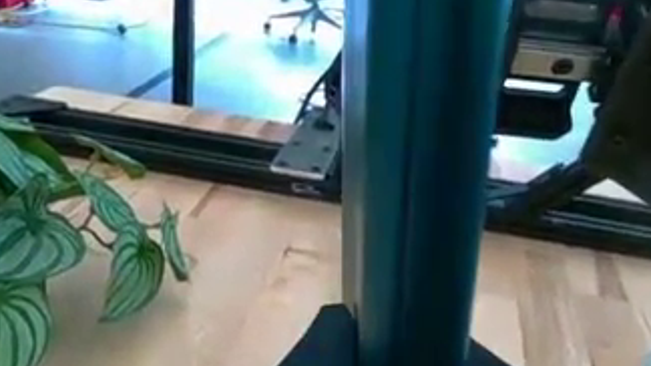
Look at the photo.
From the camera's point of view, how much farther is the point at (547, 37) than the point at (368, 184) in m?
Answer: 0.132 m
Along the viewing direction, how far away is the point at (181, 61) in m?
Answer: 2.210 m
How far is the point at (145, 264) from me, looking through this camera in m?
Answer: 0.386 m
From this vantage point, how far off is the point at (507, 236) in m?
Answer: 0.554 m
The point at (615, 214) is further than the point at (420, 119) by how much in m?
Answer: 0.509 m
